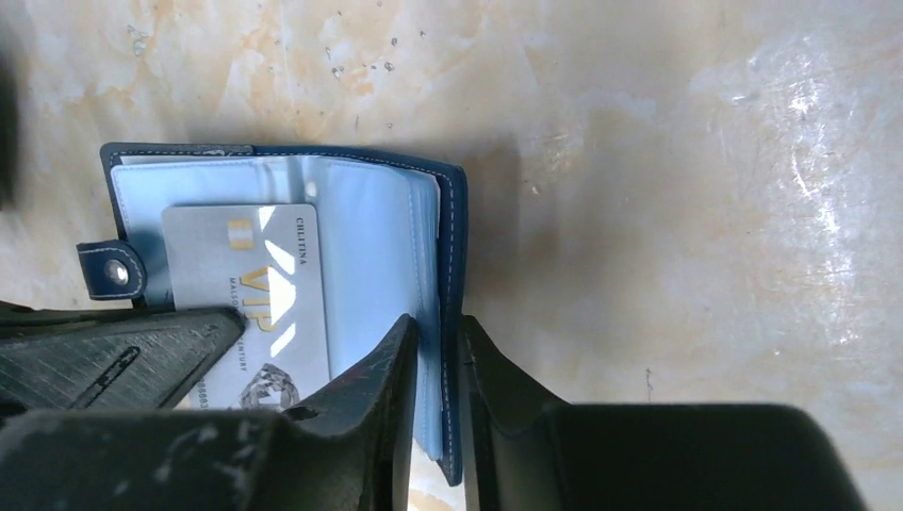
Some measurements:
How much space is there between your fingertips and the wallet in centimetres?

Around 6.2 centimetres to the wallet.

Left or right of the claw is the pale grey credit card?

Left, I think.

